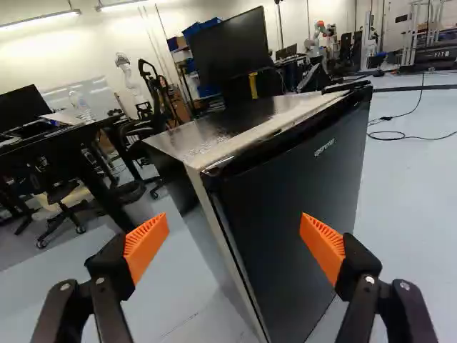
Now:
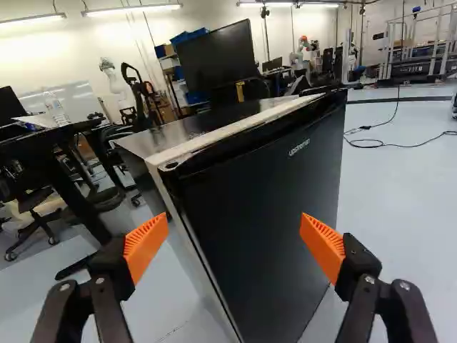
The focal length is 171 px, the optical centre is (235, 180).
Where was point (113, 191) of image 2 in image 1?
[135, 185]
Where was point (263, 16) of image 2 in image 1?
[277, 2]
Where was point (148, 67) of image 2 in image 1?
[161, 60]
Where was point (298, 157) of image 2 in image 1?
[323, 157]
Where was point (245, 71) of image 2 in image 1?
[257, 61]
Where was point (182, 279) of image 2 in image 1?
[201, 268]
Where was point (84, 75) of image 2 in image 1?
[100, 71]
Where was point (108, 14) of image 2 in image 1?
[121, 8]
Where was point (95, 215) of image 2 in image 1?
[119, 207]
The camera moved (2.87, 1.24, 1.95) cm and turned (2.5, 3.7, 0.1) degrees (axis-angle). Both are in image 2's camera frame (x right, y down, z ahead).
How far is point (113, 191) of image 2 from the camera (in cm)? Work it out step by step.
In image 1: (135, 185)
Lens distortion: small
Without the rotation = (135, 185) rotated by (-2.5, -3.7, -0.1) degrees = (119, 193)
Disparity in x = 119 - 113 = 6 px, too small to triangulate
Estimated depth ~ 121.4 cm
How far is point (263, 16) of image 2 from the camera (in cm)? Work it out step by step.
In image 1: (277, 2)
Lens distortion: too large to triangulate
Estimated depth ~ 447.8 cm
